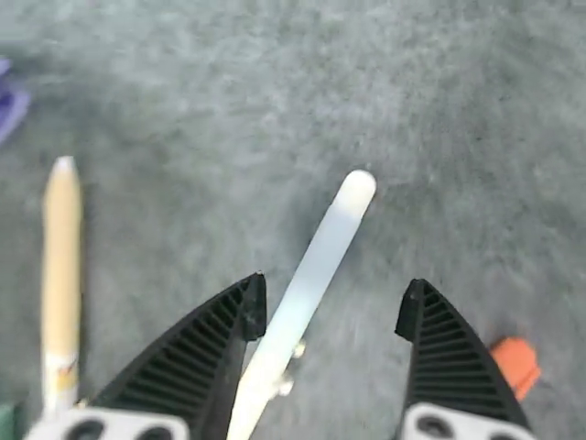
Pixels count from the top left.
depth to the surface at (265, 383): 5.8 in.
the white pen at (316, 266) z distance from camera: 5.9 in.
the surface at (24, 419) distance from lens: 6.1 in.
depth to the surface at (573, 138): 6.0 in.
